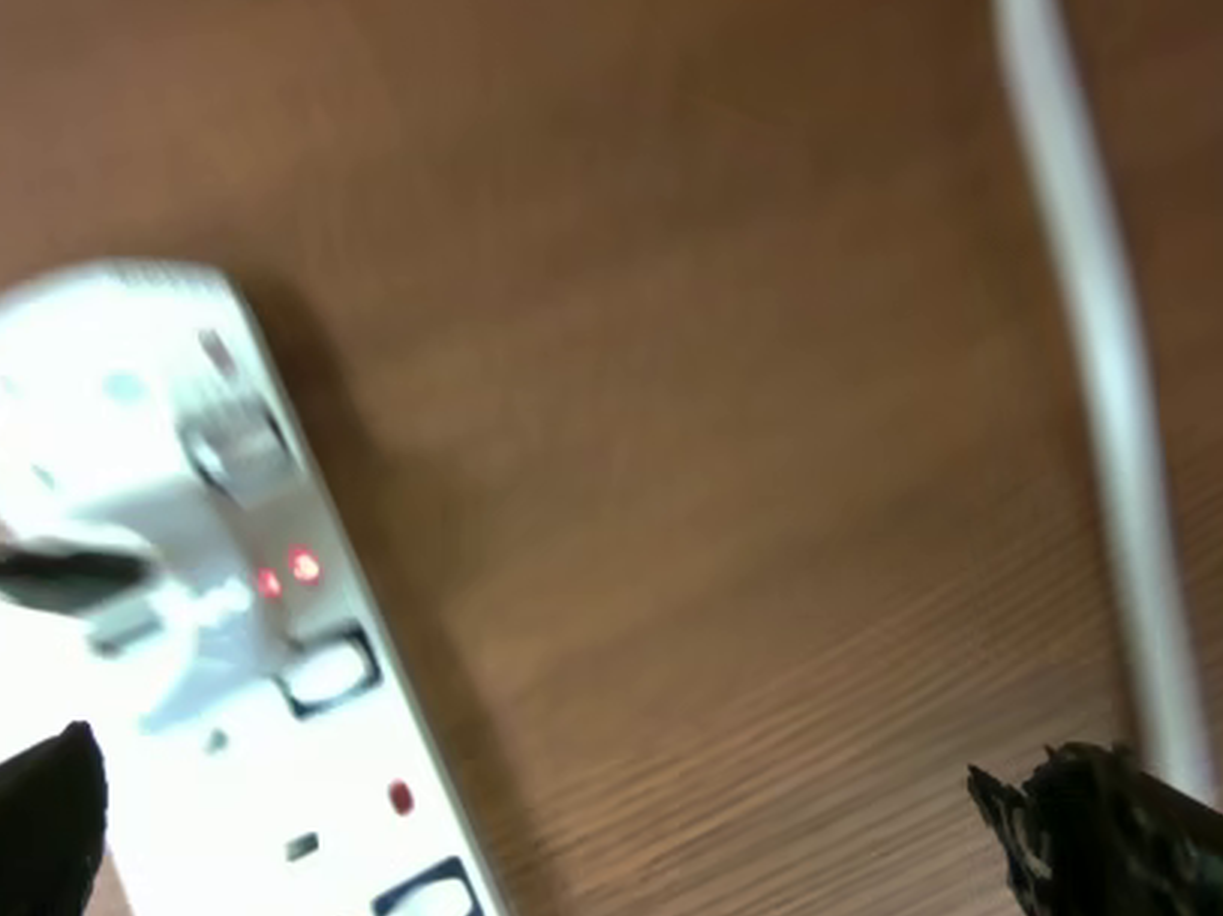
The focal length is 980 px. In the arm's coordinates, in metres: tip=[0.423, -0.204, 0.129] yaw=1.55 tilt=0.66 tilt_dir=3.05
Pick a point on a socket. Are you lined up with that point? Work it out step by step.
Socket: at (268, 722)
Where the gripper would land if lowered straight down: (543, 714)
Gap right in the picture ≈ -0.059 m
Gap up in the picture ≈ -0.001 m
Picture right, in the arm's axes = (cos(yaw), sin(yaw)) = (cos(1.55), sin(1.55)) = (0.021, 1.000)
Picture up, in the arm's axes = (-sin(yaw), cos(yaw)) = (-1.000, 0.021)
Move = gap right × picture right + gap up × picture up = -0.059 × (0.021, 1.000) + (-0.001) × (-1.000, 0.021) = (0.000, -0.059) m
New position = tip + move = (0.423, -0.204) + (0.000, -0.059) = (0.423, -0.263) m
Length of the move = √(0.000² + (-0.059)²) = 0.059 m
Lined up (within 0.02 m)? 0.059 ≥ 0.02, so no
